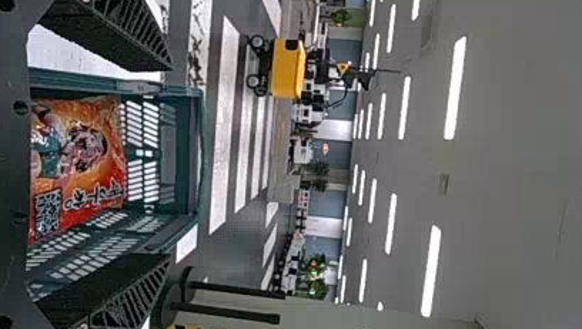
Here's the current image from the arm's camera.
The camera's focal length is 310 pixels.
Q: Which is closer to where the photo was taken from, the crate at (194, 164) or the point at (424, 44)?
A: Closer: the crate at (194, 164)
